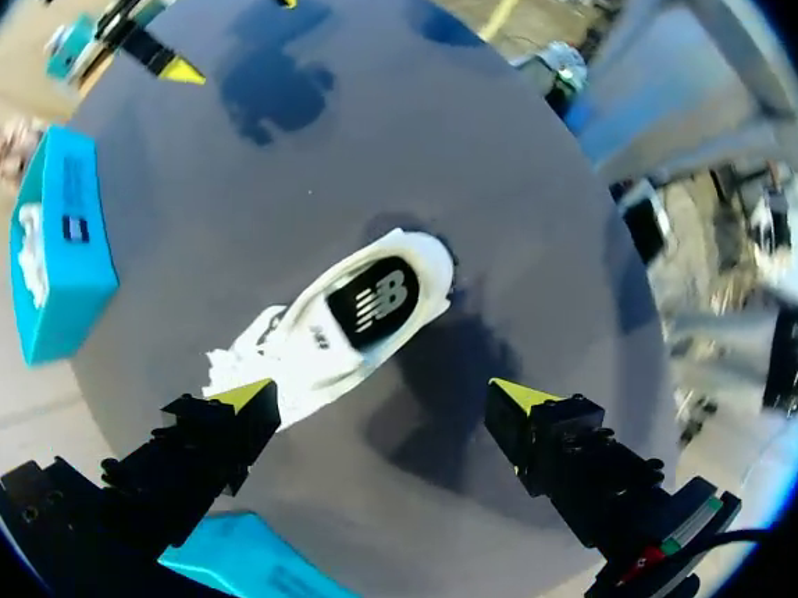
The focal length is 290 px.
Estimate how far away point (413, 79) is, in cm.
29.7
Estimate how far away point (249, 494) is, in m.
0.298
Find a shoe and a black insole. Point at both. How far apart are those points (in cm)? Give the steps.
Shoe: pixel (320, 345), depth ≈ 19.5 cm
Black insole: pixel (376, 303), depth ≈ 25.4 cm
Gap in the image plane ≈ 4.3 cm
Depth gap = 25.4 − 19.5 = 5.9 cm
Distance = √(gap in the image plane² + depth gap²) = √(4.3² + 5.9²) = 7.3 cm
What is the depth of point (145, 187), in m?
0.321
